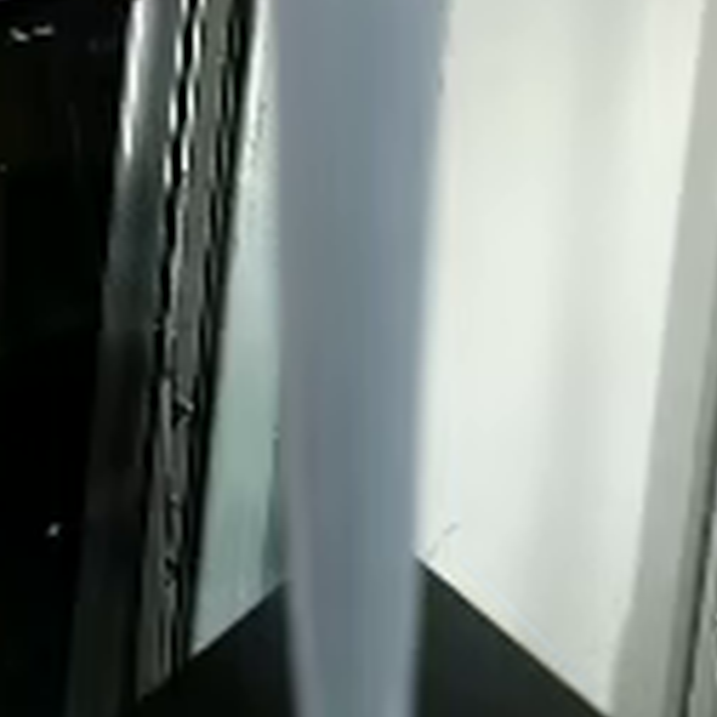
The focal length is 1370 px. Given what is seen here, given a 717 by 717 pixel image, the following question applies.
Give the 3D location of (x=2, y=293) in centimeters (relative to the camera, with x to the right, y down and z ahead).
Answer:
(-7.7, -1.4, 29.7)

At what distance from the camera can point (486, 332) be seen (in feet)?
1.036

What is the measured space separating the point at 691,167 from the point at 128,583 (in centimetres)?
16.1

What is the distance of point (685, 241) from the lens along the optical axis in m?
0.322

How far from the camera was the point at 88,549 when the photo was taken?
304mm

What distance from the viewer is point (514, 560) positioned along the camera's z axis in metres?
0.322

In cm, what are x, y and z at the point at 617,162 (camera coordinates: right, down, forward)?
(6.0, -4.5, 31.8)

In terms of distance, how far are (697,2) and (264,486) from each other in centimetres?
14.9

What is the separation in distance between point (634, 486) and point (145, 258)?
0.126 m

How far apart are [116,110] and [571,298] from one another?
112 mm

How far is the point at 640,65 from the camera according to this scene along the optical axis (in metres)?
0.317

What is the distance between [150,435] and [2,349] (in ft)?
0.123

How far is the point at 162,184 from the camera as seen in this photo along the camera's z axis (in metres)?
0.302

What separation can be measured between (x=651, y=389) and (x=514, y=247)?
47 mm

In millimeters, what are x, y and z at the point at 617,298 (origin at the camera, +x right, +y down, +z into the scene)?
(60, -14, 320)

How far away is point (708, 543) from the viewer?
323 millimetres

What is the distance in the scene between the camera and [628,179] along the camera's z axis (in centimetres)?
31.9

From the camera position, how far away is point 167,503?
30.7 centimetres
